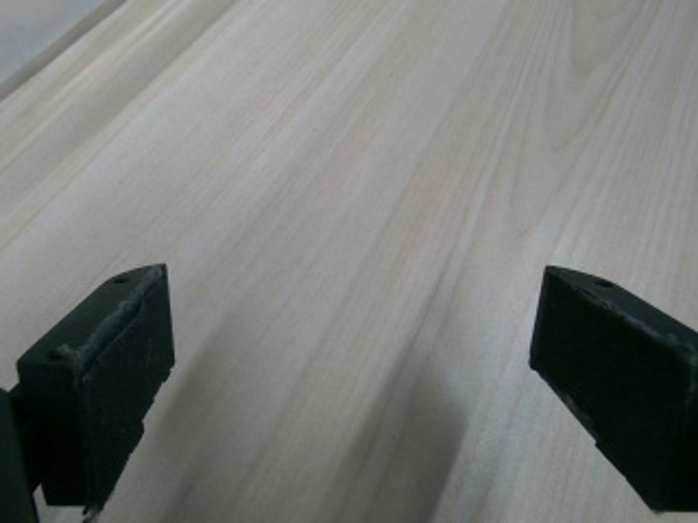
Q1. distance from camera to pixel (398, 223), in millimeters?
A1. 143 mm

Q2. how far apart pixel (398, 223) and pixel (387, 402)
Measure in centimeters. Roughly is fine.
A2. 5 cm

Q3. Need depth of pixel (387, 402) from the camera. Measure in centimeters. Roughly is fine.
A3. 12 cm

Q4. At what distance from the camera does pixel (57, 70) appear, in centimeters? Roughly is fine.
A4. 14 cm

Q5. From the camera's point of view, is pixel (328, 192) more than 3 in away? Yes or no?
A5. yes

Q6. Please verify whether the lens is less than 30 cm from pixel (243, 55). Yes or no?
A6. yes

